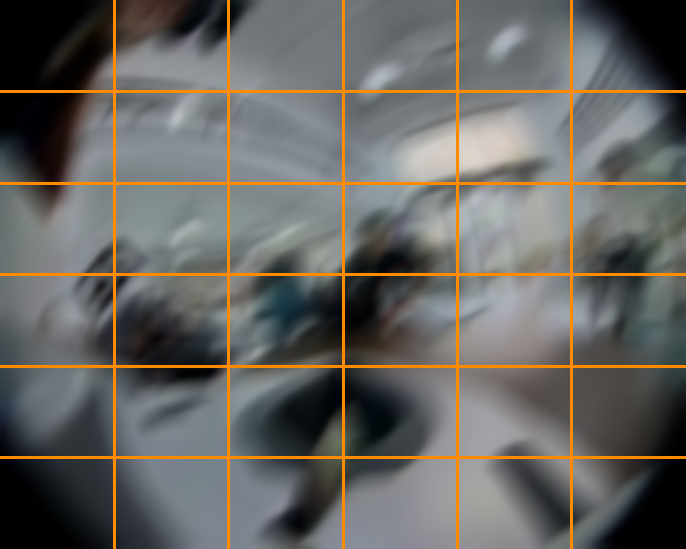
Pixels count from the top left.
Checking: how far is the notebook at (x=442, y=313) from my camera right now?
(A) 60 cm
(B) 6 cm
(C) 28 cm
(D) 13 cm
A
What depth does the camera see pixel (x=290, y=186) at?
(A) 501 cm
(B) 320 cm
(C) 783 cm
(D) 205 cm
D
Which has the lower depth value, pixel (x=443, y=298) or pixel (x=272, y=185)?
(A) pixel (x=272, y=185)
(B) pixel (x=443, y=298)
A
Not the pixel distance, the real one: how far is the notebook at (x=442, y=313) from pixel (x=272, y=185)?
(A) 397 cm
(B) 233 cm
B
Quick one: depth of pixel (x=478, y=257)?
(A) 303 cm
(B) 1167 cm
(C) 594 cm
A
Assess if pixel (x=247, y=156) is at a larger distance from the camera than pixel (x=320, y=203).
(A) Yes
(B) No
B
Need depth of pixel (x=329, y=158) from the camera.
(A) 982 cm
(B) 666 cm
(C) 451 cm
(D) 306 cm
D
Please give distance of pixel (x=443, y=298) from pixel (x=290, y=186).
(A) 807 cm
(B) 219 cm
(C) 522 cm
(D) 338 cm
D
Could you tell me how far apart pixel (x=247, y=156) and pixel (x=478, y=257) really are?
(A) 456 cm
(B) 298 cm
A
